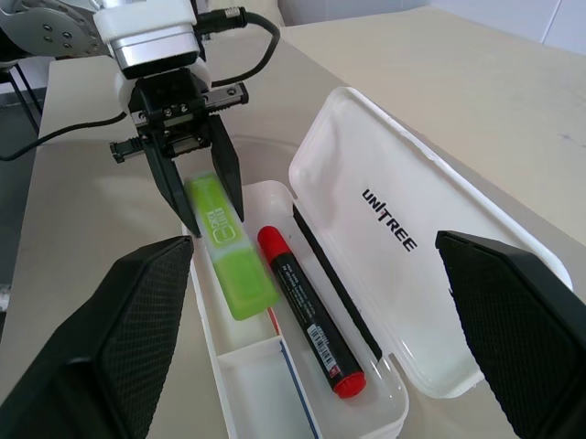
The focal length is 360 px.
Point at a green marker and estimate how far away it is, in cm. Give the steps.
Position in the image: (247, 285)
Edge pixels: (209, 252), (248, 236)
Span in pixels = √((248 - 209)² + (252 - 236)²) = 42 px
Real span ≈ 2.4 cm
Depth = focal length · real span / span in pixels = 360 · 2.4 / 42 = 20.6 cm
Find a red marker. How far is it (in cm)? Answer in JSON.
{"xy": [341, 368], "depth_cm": 18.1}
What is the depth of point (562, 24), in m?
0.548
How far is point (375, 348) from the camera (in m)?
0.197
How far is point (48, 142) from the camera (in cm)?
38.0
